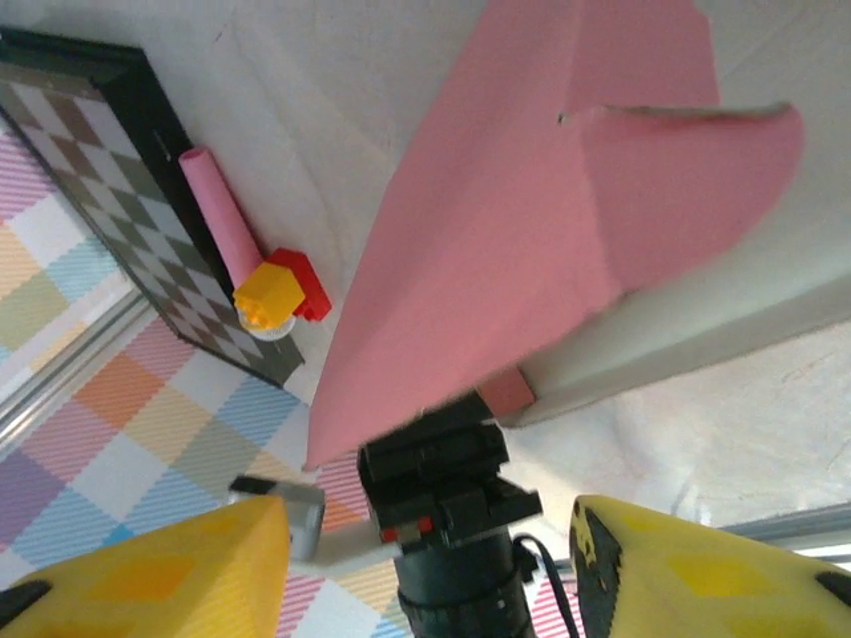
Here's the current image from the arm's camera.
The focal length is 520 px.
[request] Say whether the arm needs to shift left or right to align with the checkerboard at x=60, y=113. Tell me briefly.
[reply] The checkerboard at x=60, y=113? left.
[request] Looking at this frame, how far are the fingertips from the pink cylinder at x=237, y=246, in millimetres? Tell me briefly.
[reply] I'd put it at 374 mm.
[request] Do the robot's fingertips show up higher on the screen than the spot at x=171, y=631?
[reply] Yes.
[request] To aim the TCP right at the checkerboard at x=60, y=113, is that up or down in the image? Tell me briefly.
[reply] Move up in the image.
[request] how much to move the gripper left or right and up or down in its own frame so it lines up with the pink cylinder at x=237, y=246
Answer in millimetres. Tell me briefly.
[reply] Move the gripper 151 mm left and 60 mm down.
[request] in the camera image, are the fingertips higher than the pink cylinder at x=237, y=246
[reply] No.
